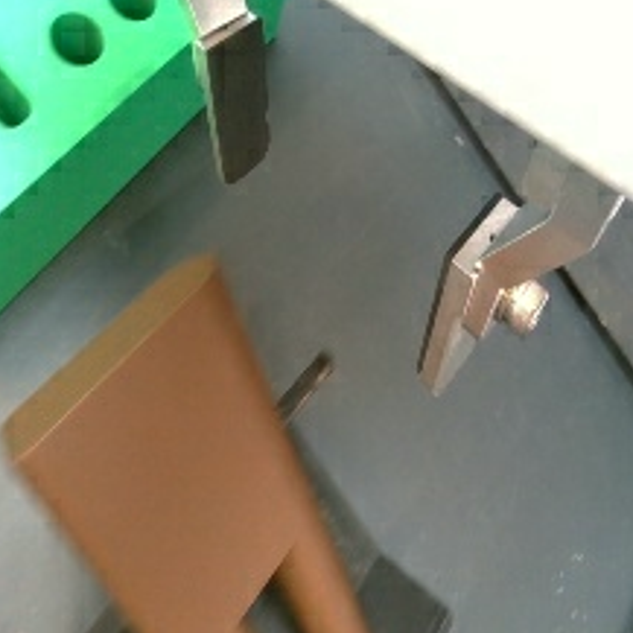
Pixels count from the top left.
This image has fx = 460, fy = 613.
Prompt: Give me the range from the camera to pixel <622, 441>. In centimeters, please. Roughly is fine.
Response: 31 cm

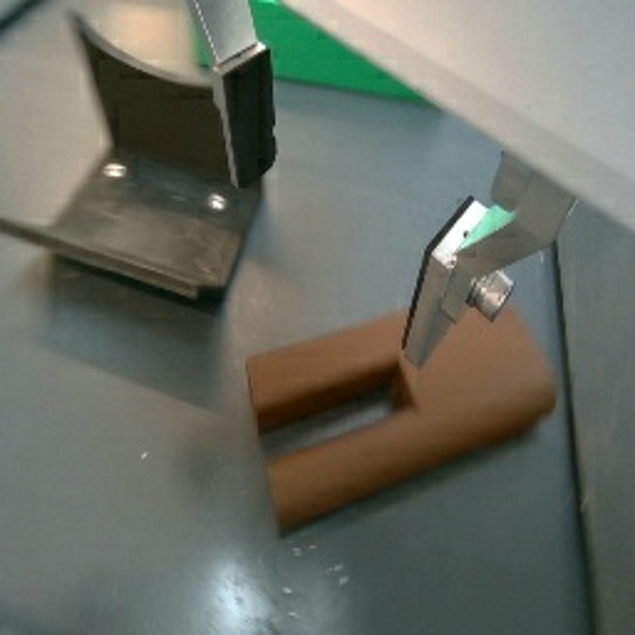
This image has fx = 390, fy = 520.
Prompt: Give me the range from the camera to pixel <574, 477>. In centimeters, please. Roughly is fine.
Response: 20 cm

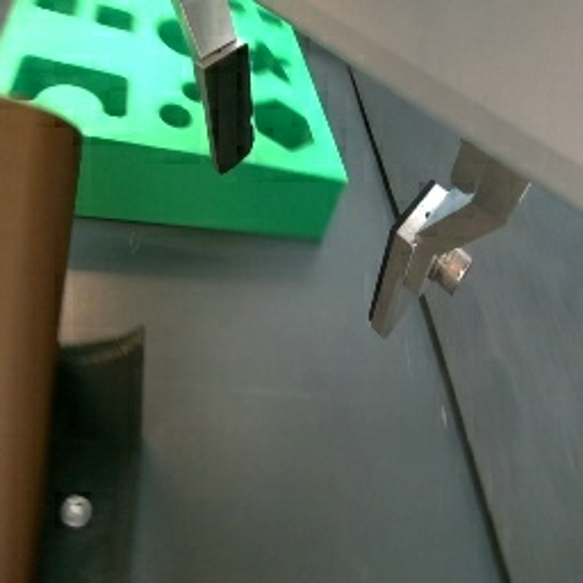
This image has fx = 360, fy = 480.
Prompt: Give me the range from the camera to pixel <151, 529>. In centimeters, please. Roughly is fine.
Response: 16 cm

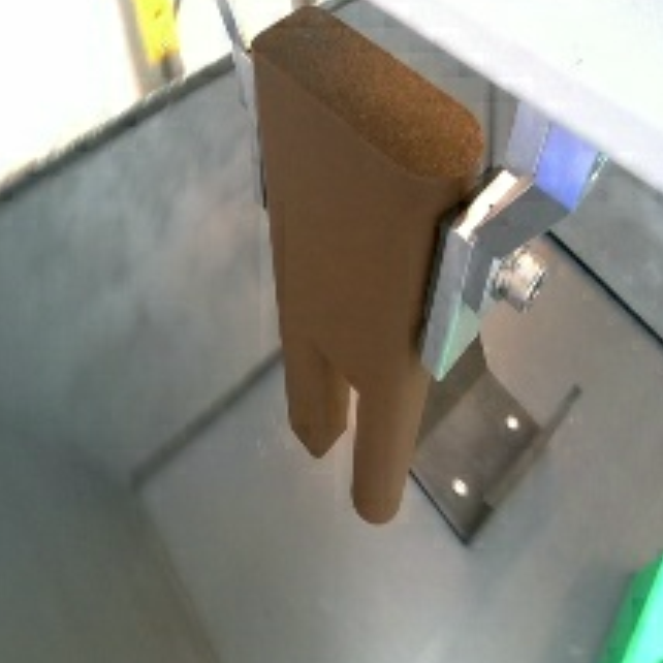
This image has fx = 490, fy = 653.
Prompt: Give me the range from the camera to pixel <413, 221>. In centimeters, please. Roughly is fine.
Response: 11 cm

